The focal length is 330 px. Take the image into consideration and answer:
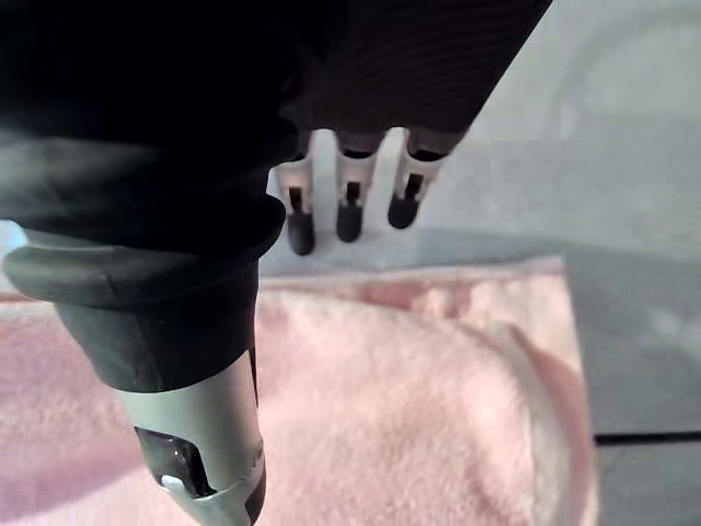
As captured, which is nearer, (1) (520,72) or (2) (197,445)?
(2) (197,445)

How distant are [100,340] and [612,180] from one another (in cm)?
24.1

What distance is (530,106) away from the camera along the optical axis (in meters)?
0.17

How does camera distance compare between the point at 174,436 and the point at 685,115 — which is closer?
the point at 174,436

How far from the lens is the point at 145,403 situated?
6.8 cm

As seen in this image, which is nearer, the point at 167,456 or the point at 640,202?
the point at 167,456

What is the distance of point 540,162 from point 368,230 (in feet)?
0.33

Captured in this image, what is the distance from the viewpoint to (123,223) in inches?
1.86

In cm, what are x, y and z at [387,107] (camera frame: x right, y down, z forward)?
(1.0, -3.6, 7.1)

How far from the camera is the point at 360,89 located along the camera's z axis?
0.204 ft

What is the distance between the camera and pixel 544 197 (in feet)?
0.61

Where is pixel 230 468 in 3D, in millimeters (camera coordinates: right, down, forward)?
(-28, 49, 83)

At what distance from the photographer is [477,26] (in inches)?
2.28

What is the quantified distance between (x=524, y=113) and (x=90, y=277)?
0.20 metres

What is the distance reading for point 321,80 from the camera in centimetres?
5.6

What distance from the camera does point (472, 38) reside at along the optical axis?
2.37 inches

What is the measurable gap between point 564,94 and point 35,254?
22.1 centimetres

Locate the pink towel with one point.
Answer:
(417, 382)
